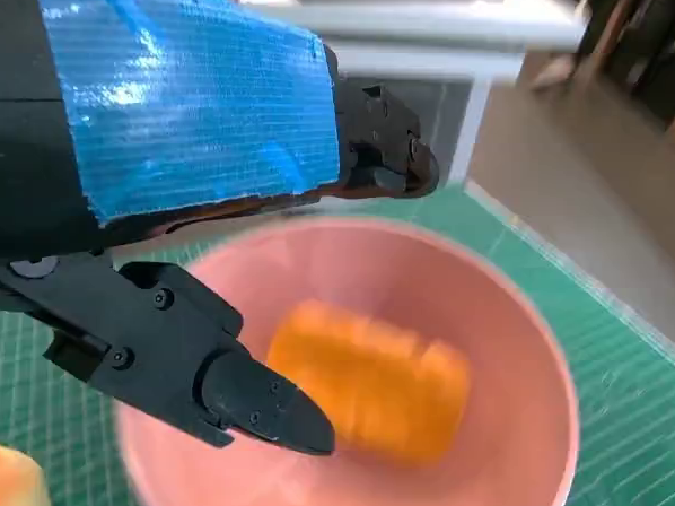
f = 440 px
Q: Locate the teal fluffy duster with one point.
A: No teal fluffy duster in view, so I can't say.
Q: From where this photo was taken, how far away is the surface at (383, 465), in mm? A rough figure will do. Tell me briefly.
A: I'd estimate 245 mm.
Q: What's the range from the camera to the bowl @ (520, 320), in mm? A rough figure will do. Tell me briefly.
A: About 235 mm from the camera.
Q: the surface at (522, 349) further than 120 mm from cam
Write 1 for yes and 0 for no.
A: 1
